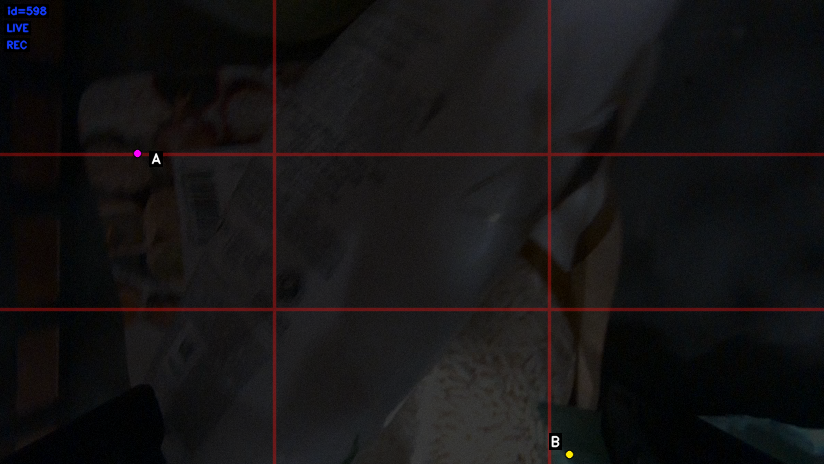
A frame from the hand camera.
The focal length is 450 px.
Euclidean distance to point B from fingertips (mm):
44
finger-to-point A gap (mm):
102
